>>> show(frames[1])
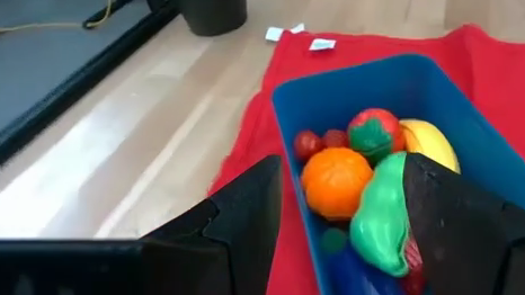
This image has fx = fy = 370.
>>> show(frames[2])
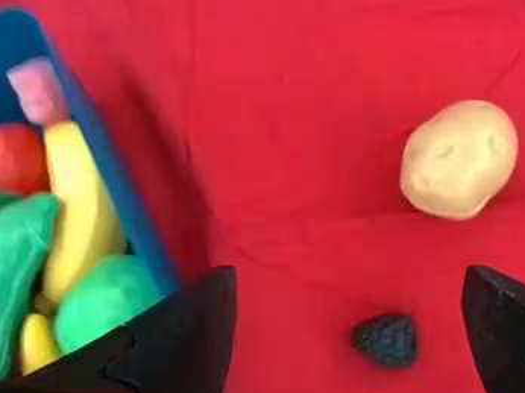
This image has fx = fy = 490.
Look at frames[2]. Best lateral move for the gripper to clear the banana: right.
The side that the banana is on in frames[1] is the right.
